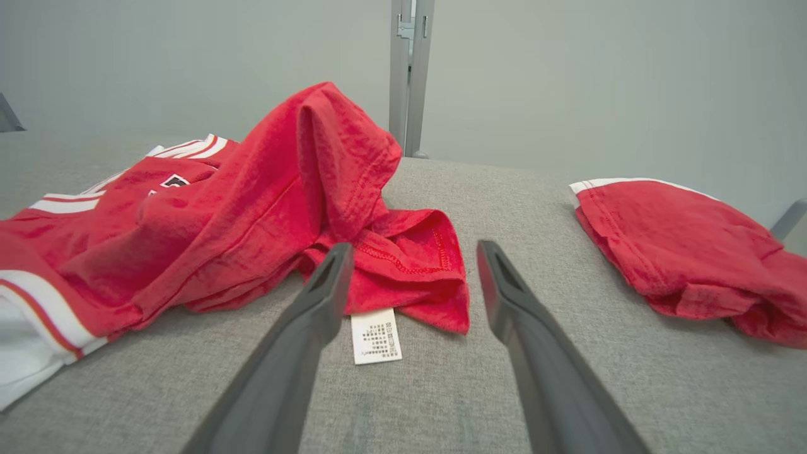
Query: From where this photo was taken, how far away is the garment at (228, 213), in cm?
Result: 16.2 cm
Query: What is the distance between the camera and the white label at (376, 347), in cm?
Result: 17.2 cm
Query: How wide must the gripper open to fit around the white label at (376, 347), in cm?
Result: 2.6 cm
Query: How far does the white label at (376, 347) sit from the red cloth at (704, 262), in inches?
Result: 8.4 in
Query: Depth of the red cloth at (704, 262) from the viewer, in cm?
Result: 19.5 cm
